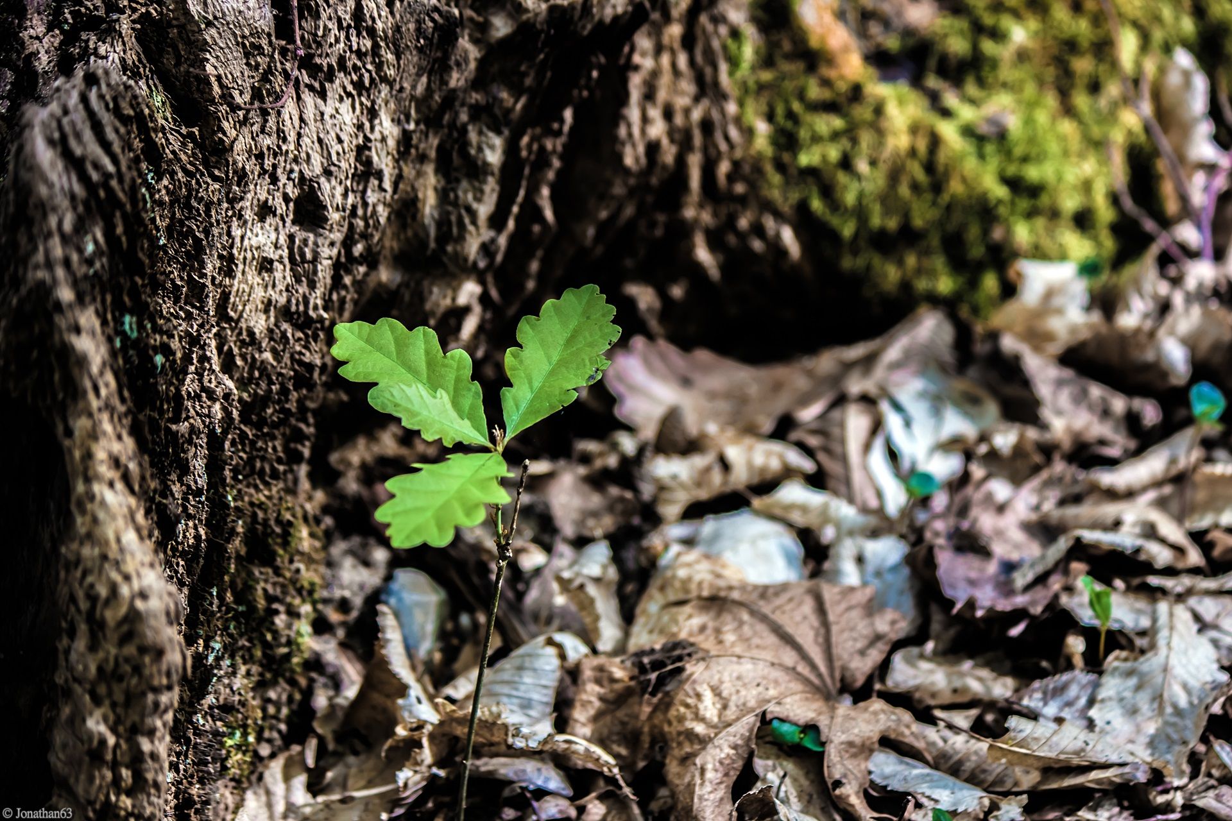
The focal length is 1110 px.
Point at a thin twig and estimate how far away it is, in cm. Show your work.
Position in the image: (1142, 213)
Opposite edges: (1108, 144), (1180, 263)
Span in pixels = √((1180 − 1108)² + (263 − 144)²) = 139 px
Physical span ≈ 6.9 cm
Depth = focal length × physical span ÷ span in pixels = 1110 × 6.9 ÷ 139 = 55.1 cm
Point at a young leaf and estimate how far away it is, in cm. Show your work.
Position in the image: (556, 356)
Opposite edges: (505, 436), (600, 293)
Span in pixels = √((600 − 505)² + (436 − 293)²) = 172 px
Physical span ≈ 4.4 cm
Depth = focal length × physical span ÷ span in pixels = 1110 × 4.4 ÷ 172 = 28.4 cm
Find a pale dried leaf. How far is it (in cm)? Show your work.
Position in the image: (721, 469)
Opposite edges: (652, 485), (801, 451)
Span in pixels = √((801 − 652)² + (485 − 451)²) = 153 px
Physical span ≈ 6.2 cm
Depth = focal length × physical span ÷ span in pixels = 1110 × 6.2 ÷ 153 = 45.0 cm
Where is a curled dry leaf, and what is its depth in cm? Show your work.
Position in the image: (717, 385)
Opposite edges: (611, 390), (875, 349)
Span in pixels = √((875 − 611)² + (390 − 349)²) = 267 px
Physical span ≈ 11.9 cm
Depth = focal length × physical span ÷ span in pixels = 1110 × 11.9 ÷ 267 = 49.5 cm
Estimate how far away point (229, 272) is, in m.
0.307
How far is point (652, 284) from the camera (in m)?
0.501
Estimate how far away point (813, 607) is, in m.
0.367
